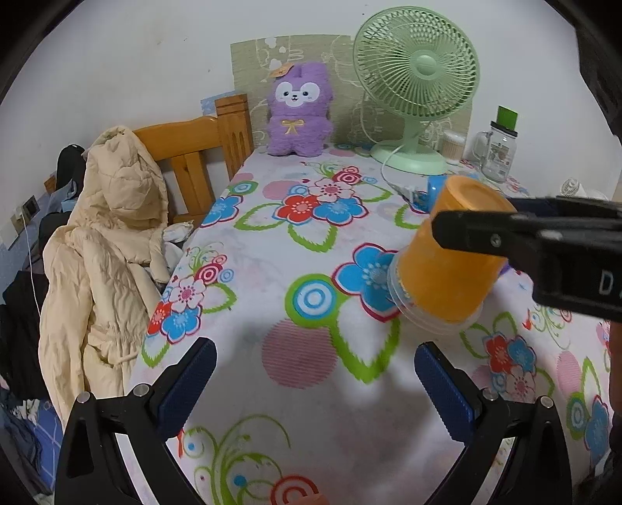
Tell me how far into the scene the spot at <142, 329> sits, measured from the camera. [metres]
I'd estimate 0.257m.
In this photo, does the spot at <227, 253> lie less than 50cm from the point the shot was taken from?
yes
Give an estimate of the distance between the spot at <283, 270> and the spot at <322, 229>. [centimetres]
It comes to 7.8cm.
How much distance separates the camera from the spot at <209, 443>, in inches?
It's 4.8in away.
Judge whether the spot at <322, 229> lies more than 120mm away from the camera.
yes
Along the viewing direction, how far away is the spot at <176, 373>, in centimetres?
About 7.5cm.
